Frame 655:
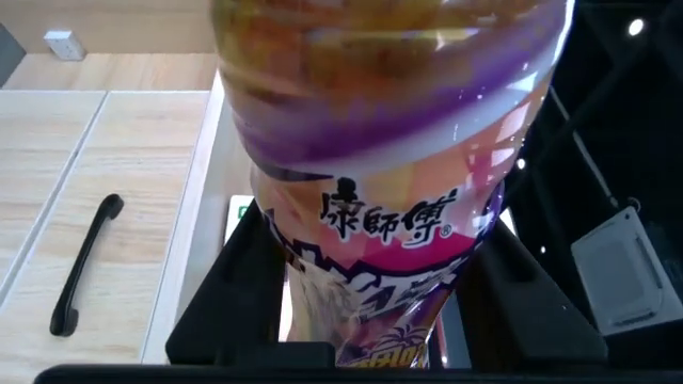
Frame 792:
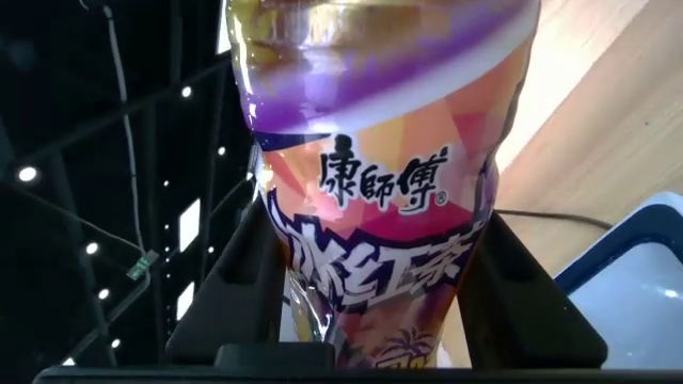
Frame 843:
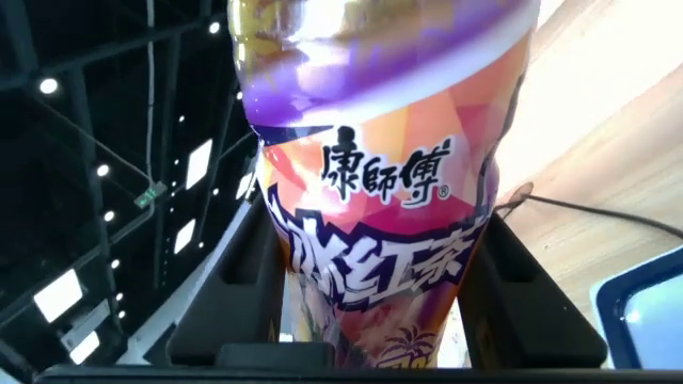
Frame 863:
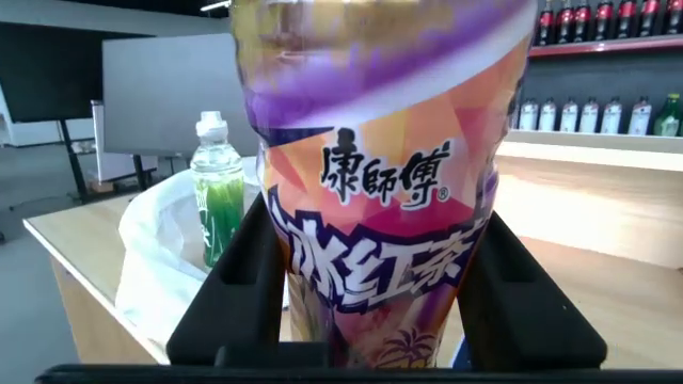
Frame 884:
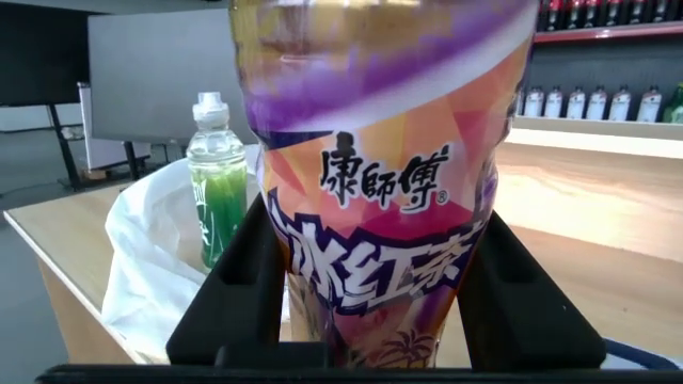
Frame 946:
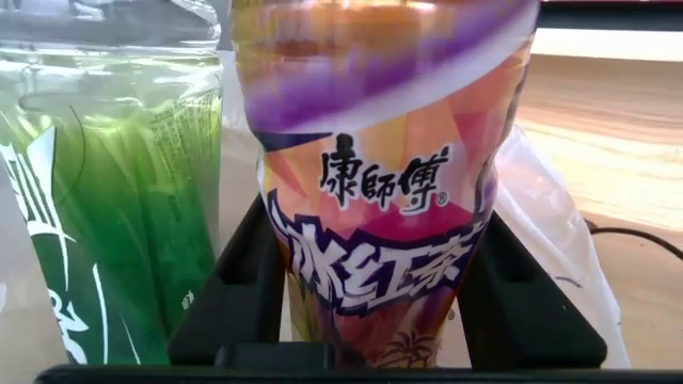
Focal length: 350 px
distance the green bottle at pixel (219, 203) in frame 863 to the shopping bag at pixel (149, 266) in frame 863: 11.2 centimeters
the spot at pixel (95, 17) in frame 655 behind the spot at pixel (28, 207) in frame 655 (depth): 84.8 centimeters
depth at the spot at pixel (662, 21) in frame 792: 32.2 centimeters
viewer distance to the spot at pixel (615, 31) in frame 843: 38.9 centimeters
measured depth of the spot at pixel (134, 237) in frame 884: 40.4 centimeters
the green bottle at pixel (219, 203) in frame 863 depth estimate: 43.9 centimeters
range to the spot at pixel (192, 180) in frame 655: 32.5 centimeters
